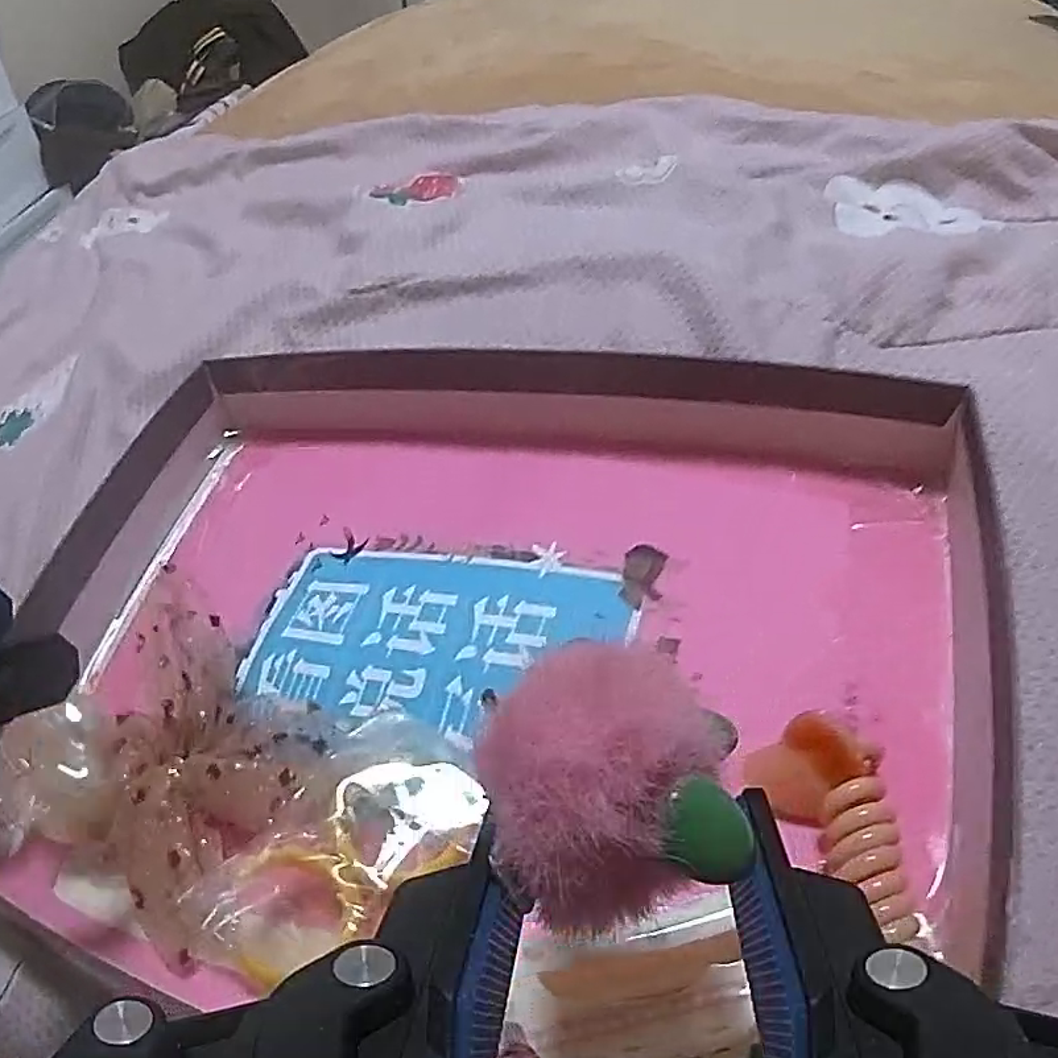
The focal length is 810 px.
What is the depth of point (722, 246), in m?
0.35
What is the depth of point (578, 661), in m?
0.11
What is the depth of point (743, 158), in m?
0.42
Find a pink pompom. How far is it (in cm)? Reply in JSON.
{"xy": [581, 760], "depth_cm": 10.2}
